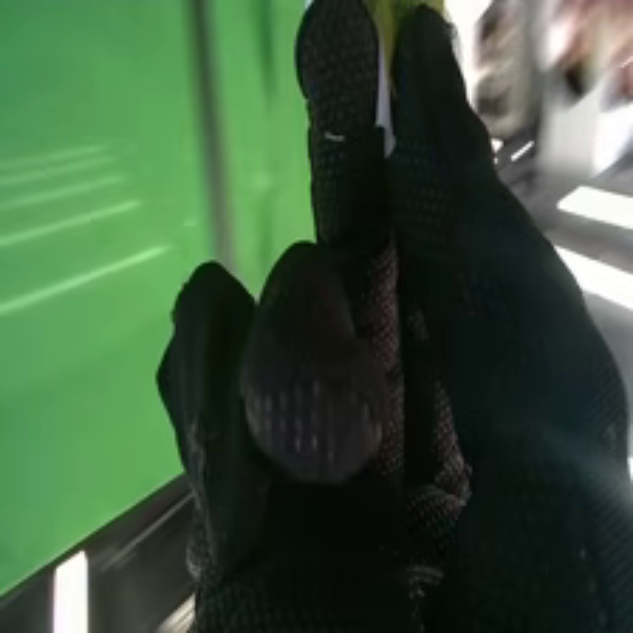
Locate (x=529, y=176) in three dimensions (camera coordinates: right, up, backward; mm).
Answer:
(2717, 999, -4090)

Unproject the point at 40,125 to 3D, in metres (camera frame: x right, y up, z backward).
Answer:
(-0.741, 0.282, -0.842)

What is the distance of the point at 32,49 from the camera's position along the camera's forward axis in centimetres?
80.4

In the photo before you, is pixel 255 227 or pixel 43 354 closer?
pixel 43 354

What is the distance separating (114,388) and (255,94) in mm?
739

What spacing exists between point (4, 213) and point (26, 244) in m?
0.060

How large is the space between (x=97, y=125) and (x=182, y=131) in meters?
0.231

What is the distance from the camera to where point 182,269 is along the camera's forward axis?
111.5cm

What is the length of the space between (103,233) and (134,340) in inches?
8.47

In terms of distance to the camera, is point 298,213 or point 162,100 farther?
point 298,213

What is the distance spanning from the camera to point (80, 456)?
3.341 ft

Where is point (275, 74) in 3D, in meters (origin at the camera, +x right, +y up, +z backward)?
(-0.160, 0.489, -1.157)

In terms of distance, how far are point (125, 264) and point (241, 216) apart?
40.2 centimetres

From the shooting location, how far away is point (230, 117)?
111.3 centimetres

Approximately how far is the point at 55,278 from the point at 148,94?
1.329 ft

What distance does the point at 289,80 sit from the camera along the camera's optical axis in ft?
3.895

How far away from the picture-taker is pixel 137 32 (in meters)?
0.908

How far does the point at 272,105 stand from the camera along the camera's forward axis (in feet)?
3.865

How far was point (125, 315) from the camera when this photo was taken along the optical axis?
3.382ft

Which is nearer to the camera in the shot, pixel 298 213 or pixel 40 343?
pixel 40 343

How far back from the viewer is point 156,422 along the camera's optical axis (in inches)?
45.04
